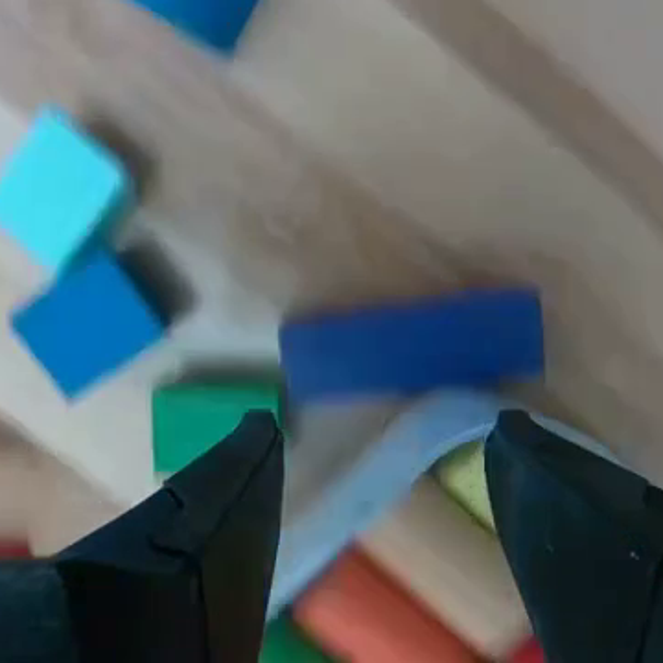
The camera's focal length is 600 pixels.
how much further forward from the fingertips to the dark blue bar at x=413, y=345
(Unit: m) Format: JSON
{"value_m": 0.061}
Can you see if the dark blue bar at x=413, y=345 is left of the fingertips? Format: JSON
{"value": false}
